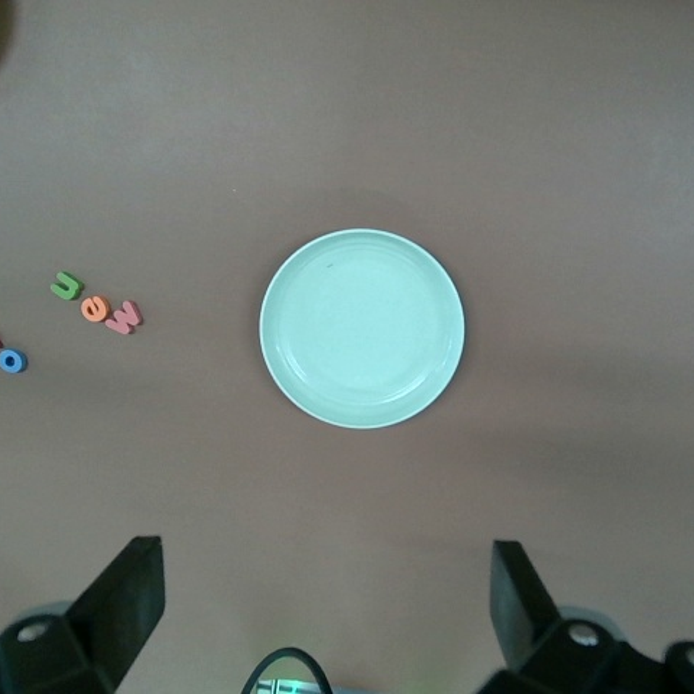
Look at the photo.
- What's the round pale green plastic plate's width?
- 0.197m
- So how far away from us is the round pale green plastic plate in this picture?
- 0.561m
